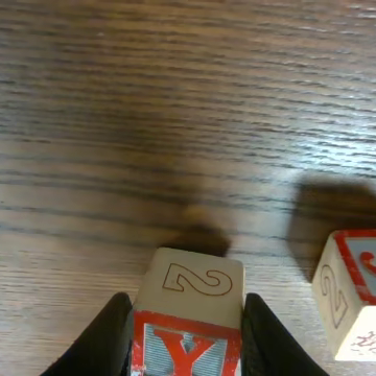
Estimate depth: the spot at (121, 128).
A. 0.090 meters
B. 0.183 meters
A
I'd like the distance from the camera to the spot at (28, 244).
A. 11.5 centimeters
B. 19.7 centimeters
A
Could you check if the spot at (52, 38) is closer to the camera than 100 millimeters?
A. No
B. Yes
B
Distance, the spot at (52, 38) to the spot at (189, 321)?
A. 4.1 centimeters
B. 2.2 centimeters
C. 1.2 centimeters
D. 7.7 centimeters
D
